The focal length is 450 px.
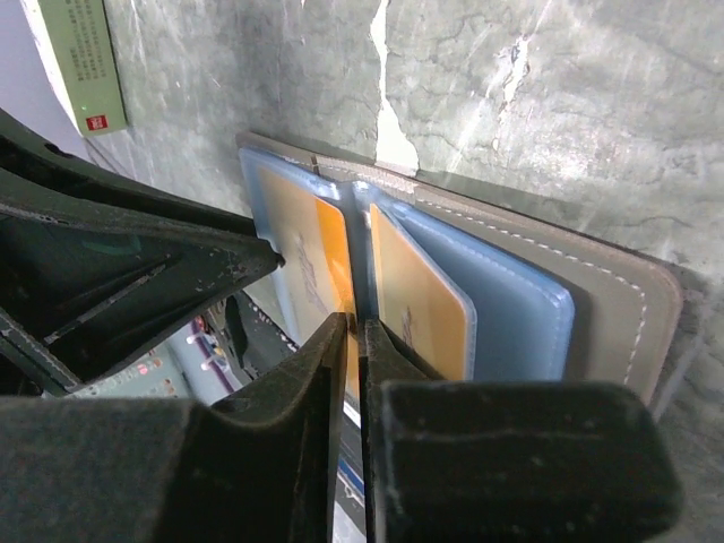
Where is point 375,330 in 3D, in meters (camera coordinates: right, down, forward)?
(0.001, 0.017, 0.124)

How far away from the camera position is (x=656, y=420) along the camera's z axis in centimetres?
8.5

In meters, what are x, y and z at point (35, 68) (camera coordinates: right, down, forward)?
(-0.353, -0.210, 0.464)

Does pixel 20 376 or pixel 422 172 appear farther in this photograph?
pixel 20 376

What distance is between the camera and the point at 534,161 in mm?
84

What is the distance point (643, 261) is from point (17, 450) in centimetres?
8.4

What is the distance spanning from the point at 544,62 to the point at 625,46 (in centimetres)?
1.3

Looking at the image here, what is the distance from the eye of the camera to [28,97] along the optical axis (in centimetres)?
47.4

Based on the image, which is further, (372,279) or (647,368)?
(372,279)

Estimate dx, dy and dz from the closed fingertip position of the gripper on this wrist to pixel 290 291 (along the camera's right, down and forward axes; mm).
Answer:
(-31, -7, 40)

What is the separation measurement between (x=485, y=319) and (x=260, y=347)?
0.217 metres

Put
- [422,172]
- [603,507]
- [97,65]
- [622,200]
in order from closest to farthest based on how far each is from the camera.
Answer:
[603,507] < [622,200] < [422,172] < [97,65]

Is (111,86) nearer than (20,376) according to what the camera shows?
No

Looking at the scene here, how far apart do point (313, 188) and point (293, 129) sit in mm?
27

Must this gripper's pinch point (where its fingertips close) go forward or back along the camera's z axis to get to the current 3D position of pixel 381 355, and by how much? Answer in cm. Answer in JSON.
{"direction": "back", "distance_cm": 4.7}

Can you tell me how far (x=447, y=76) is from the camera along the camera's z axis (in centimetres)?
9.1

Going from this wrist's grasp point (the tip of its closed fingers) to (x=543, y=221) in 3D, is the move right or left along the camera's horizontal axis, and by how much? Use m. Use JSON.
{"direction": "right", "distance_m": 0.037}

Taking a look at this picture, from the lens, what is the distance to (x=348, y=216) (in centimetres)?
12.8

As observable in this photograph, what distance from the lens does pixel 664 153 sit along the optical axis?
66 mm

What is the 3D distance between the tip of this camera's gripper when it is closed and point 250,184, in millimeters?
71

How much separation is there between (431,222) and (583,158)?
0.120 feet

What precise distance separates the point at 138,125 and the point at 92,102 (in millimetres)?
32

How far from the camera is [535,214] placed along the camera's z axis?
8.8 centimetres

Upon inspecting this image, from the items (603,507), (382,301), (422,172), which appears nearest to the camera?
(603,507)

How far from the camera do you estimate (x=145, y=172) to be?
1.157ft

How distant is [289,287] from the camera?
0.188 meters

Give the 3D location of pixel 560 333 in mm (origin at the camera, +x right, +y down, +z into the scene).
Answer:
(36, 12, 84)
